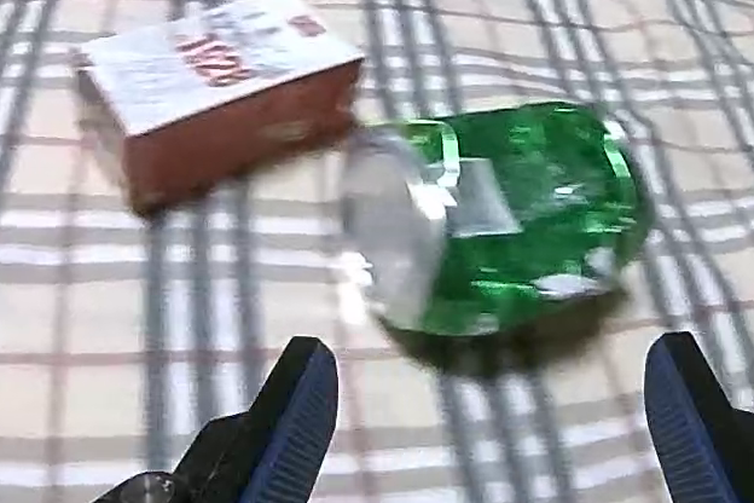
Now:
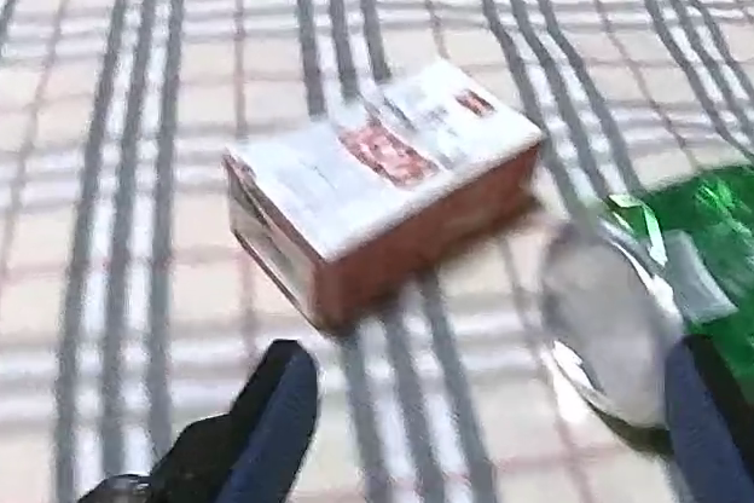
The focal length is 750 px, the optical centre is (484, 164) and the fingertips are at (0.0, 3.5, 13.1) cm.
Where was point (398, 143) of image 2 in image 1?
[227, 52]
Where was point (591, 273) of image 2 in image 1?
[378, 182]
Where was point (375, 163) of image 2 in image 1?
[201, 67]
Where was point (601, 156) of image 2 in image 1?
[433, 94]
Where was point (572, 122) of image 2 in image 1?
[412, 61]
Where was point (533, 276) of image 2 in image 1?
[336, 186]
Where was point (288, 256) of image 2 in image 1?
[111, 142]
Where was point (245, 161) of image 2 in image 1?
[89, 55]
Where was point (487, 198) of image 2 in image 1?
[300, 110]
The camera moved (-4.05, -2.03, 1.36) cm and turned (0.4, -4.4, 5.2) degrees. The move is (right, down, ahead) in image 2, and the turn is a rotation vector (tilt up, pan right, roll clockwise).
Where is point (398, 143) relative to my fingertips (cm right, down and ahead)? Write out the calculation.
Same point in image 1: (227, 52)
Lens distortion: too large to triangulate
Estimated depth ≈ 21.1 cm
Right of the camera = (x - centre x) · depth / focal length = (398 - 484) · 21.1 / 750 = -2.4 cm
Down from the camera = (y - centre y) · depth / focal length = (143 - 164) · 21.1 / 750 = -0.6 cm
From the fingertips = (right, down, depth) - fingertips = (-2.4, -0.6, 21.1) - (0.0, 3.5, 13.1) = (-2.4, -4.1, 8.0) cm
Would closing now pinch that exact spot? no
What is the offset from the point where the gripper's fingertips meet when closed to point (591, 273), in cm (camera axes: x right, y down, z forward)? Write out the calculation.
Same point in image 1: (378, 182)
Lens distortion: small
With the camera's turn undone = (378, 182) rotated by (-0.4, 4.4, -5.2) degrees = (438, 194)
Disparity in x = 438 - 591 = -153 px
Pixels from centre = 438 - 484 = -46 px
Depth = (focal length · move right - pixels from centre · move ahead) / disparity = (750 · (-4.05) - (-46) · 1.36) / (-153) = (-3037.5 - (-62.56)) / (-153) = -2974.94 / (-153) = 19.4 cm
Right of the camera = (x - centre x) · depth / focal length = (591 - 484) · 19.4 / 750 = 2.8 cm
Down from the camera = (y - centre y) · depth / focal length = (273 - 164) · 19.4 / 750 = 2.8 cm
From the fingertips = (right, down, depth) - fingertips = (2.8, 2.8, 19.4) - (0.0, 3.5, 13.1) = (2.8, -0.7, 6.3) cm
Would closing now pinch that exact spot? no
